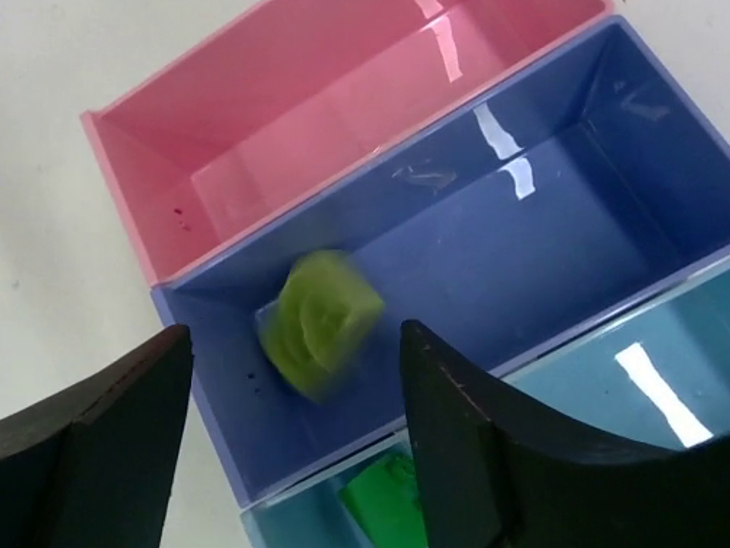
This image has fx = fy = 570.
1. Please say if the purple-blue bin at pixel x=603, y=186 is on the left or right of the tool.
Right
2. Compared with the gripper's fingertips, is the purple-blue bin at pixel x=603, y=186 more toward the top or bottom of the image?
Top
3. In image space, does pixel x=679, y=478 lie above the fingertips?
No
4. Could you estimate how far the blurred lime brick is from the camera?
0.21 m
